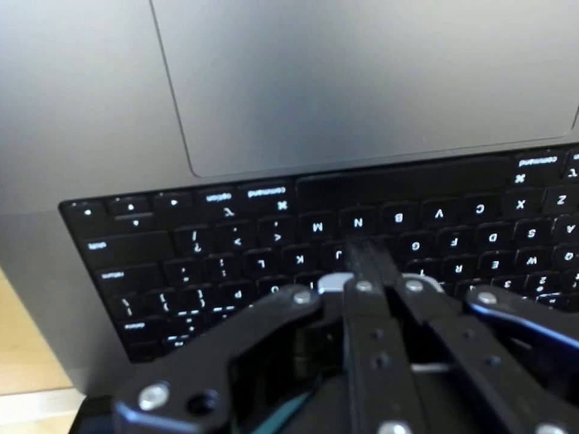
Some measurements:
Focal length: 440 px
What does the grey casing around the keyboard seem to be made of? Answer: Metal, probably aluminium
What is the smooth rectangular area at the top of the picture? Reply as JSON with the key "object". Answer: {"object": "trackpad"}
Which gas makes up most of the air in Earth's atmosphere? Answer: Nitrogen
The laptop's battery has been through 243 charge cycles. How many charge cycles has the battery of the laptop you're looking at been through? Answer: 243 charge cycles
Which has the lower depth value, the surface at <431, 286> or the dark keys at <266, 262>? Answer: The surface at <431, 286>.
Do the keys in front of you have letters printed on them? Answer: Yes, many of the keys have letters on them.
